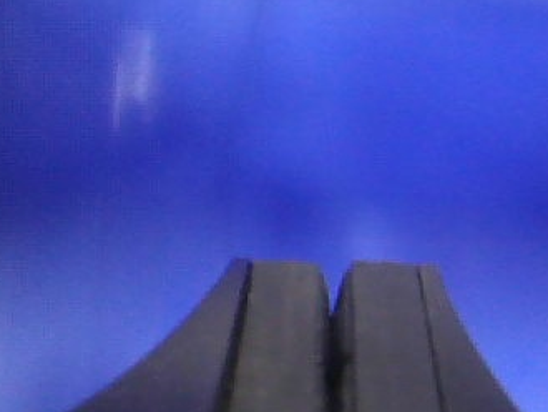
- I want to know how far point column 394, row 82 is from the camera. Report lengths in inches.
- ~14.9 inches
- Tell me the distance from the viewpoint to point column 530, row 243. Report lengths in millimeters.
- ~479 millimeters
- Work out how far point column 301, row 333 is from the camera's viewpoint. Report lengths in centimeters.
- ~10.0 centimeters
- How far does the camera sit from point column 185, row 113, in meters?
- ~0.380 meters
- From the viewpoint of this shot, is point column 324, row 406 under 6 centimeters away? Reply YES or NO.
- NO
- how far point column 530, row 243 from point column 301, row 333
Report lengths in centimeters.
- ~40.7 centimeters
